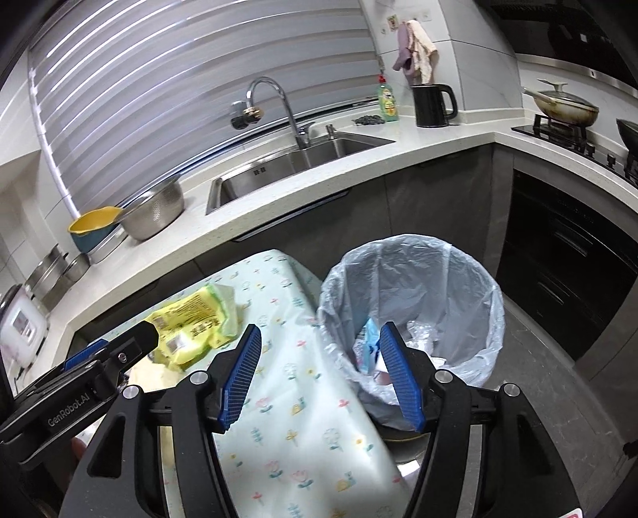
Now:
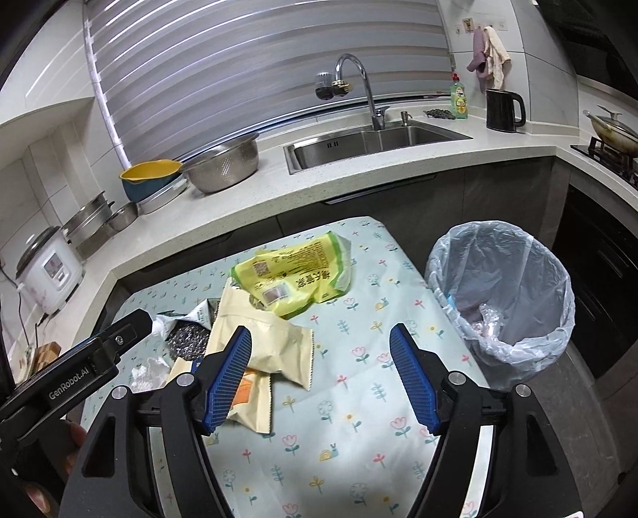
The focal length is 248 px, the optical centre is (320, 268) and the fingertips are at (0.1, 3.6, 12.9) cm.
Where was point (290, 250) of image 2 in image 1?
[178, 304]
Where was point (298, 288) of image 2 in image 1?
[193, 337]
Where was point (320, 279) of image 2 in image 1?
[212, 327]
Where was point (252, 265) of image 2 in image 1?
[153, 320]
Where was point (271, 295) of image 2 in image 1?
[172, 346]
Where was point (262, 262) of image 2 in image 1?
[159, 317]
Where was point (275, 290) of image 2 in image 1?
[175, 341]
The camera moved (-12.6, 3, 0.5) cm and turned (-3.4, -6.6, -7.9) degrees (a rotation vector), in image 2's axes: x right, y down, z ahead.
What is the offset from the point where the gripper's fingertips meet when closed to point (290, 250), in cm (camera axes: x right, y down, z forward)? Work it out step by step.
In image 1: (178, 304)
Lens distortion: too large to triangulate
Depth by eye ≈ 31.6 cm
Right of the camera = (x - centre x) · depth / focal length = (290 - 320) · 31.6 / 248 = -3.8 cm
Down from the camera = (y - centre y) · depth / focal length = (250 - 268) · 31.6 / 248 = -2.3 cm
From the fingertips = (right, down, depth) - fingertips = (-3.8, -2.3, 31.6) - (0.1, 3.6, 12.9) = (-3.9, -5.9, 18.7) cm
Between the fingers? no
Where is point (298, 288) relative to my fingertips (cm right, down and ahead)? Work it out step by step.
In image 1: (193, 337)
Lens distortion: too large to triangulate
Depth by eye ≈ 33.0 cm
Right of the camera = (x - centre x) · depth / focal length = (298 - 320) · 33.0 / 248 = -2.9 cm
Down from the camera = (y - centre y) · depth / focal length = (288 - 268) · 33.0 / 248 = 2.7 cm
From the fingertips = (right, down, depth) - fingertips = (-2.9, 2.7, 33.0) - (0.1, 3.6, 12.9) = (-3.0, -0.9, 20.1) cm
Between the fingers? no
